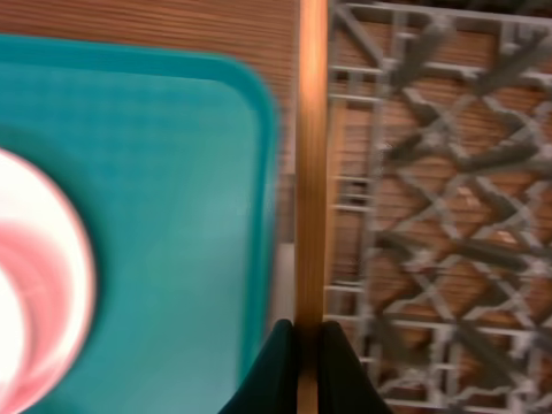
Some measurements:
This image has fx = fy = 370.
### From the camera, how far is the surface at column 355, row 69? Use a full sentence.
The depth of the surface at column 355, row 69 is 23.6 centimeters.

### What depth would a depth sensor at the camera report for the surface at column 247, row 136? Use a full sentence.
Measured from the camera, the surface at column 247, row 136 is 25.6 centimeters away.

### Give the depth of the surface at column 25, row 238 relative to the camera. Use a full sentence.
Measured from the camera, the surface at column 25, row 238 is 25.9 centimeters away.

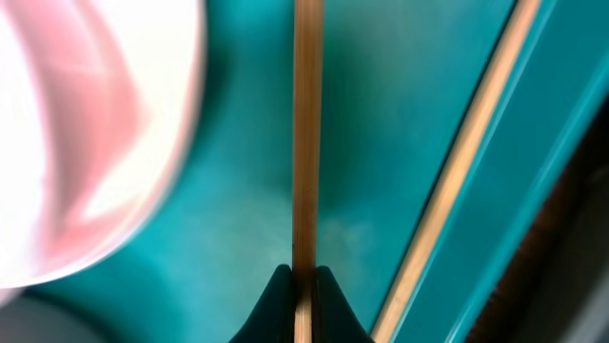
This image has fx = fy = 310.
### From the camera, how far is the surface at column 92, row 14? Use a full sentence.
The depth of the surface at column 92, row 14 is 10.0 centimeters.

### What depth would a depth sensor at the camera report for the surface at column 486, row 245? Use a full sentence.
Measured from the camera, the surface at column 486, row 245 is 11.0 centimeters away.

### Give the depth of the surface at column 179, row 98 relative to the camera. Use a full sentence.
Measured from the camera, the surface at column 179, row 98 is 10.4 centimeters away.

